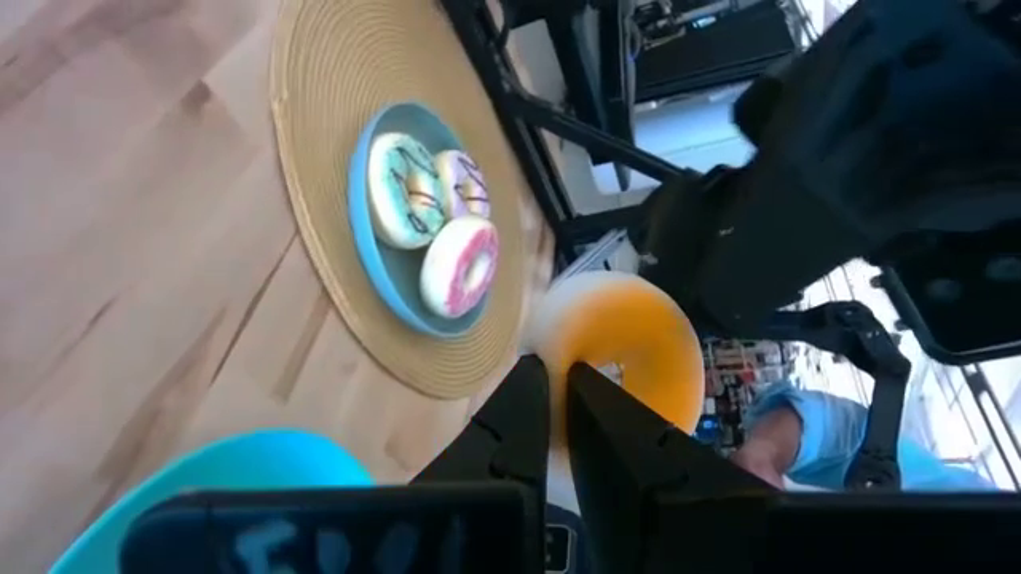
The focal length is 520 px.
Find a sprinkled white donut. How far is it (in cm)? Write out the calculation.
Location: (458, 265)
Endpoints: (442, 316), (475, 216)
Size in pixels = √((475 − 442)² + (316 − 216)²) = 105 px
Physical size ≈ 8.0 cm
Distance from the camera = focal length × physical size / size in pixels = 520 × 8.0 / 105 = 39.6 cm
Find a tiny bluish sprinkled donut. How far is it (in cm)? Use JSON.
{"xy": [463, 184], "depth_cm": 43.2}
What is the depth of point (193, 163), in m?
0.247
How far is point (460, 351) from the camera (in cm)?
46.2
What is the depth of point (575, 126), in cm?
67.9
